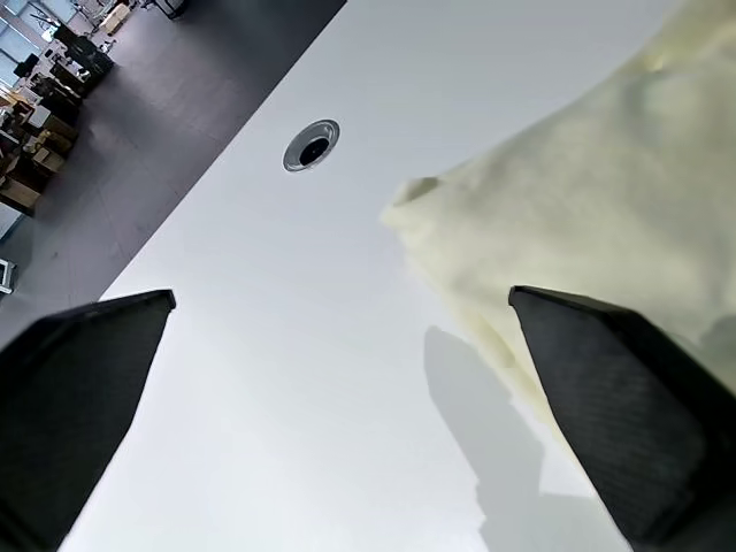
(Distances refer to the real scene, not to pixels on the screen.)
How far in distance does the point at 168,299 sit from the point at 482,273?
5.41 inches

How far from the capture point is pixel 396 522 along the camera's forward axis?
146 millimetres

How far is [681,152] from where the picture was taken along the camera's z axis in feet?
0.492

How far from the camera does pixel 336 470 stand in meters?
0.170

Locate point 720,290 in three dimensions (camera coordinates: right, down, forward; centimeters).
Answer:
(12.3, 0.0, 12.0)

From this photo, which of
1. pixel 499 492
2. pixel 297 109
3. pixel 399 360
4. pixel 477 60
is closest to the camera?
pixel 499 492

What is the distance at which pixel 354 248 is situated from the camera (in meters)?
0.238

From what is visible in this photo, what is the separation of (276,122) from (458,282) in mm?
317

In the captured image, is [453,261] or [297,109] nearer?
[453,261]

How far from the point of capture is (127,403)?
80 mm

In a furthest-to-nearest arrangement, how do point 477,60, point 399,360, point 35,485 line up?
point 477,60
point 399,360
point 35,485

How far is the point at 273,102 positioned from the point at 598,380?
45.6 cm

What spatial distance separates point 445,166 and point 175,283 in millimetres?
280

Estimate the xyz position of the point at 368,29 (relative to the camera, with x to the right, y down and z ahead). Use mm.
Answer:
(1, -293, 389)

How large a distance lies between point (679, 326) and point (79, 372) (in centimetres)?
17.3

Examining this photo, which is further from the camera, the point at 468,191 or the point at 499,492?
the point at 468,191

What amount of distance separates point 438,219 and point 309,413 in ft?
0.442

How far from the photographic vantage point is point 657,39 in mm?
187

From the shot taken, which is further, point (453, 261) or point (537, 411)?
point (453, 261)

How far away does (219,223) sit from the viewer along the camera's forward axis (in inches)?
14.05

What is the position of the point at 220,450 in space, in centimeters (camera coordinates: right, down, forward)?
(-9.0, 9.8, 21.5)

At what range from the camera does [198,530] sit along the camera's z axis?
0.195 m

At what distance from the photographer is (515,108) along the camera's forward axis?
220 mm
